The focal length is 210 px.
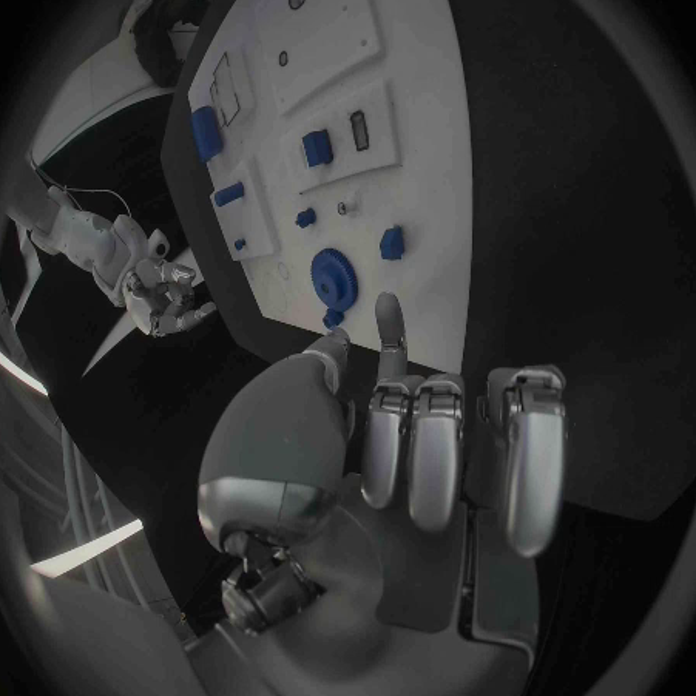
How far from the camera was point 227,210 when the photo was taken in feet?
0.91

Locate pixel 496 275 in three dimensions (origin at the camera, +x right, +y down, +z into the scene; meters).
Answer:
(0.110, -0.044, 0.131)

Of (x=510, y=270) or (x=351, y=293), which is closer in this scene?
(x=510, y=270)

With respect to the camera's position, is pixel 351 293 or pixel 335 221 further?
pixel 351 293

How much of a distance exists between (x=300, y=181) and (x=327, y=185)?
31 mm

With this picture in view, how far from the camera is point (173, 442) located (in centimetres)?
109.6

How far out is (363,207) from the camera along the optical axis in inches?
6.70

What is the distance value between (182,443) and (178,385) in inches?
12.89

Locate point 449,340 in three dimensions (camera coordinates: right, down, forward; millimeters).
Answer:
(94, -6, 183)

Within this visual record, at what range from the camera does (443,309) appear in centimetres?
17.2

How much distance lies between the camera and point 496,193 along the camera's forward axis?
4.11 inches

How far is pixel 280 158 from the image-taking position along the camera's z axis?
0.622 feet

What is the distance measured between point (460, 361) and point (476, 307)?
51 millimetres

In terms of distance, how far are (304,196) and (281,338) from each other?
0.898 feet

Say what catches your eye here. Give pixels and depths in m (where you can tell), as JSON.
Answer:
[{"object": "board", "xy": [422, 79]}, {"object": "gear", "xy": [335, 273], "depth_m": 0.215}]

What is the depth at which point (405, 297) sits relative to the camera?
0.19 meters

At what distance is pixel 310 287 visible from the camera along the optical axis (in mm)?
278

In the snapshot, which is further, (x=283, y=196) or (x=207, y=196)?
(x=207, y=196)
